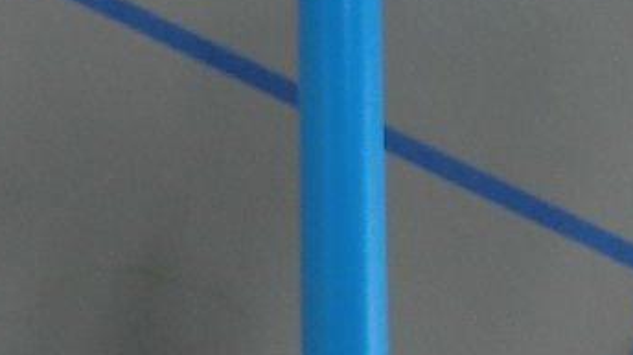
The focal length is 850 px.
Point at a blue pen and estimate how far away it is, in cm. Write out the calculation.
Position in the image: (341, 146)
Endpoints: (302, 185), (383, 184)
Size in pixels = √((383 − 302)² + (185 − 184)²) = 81 px
Physical size ≈ 1.4 cm
Distance from the camera = focal length × physical size / size in pixels = 850 × 1.4 / 81 = 14.7 cm
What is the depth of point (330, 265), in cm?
14.8
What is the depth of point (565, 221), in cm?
35.6
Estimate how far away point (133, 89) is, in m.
0.356
